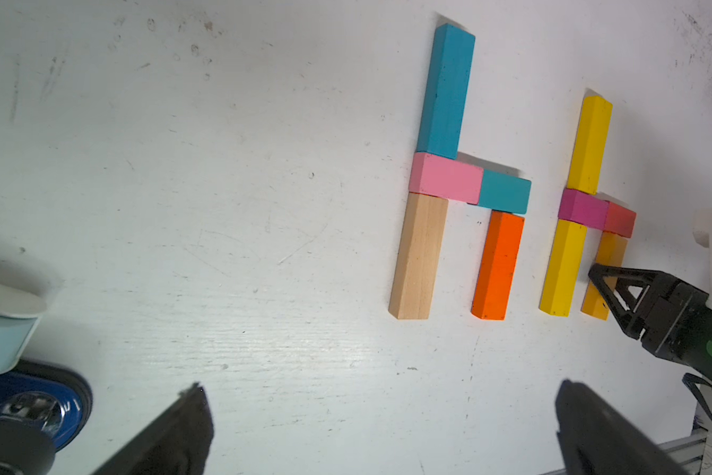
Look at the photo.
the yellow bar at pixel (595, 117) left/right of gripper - right
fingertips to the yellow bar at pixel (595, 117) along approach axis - 29.4 cm
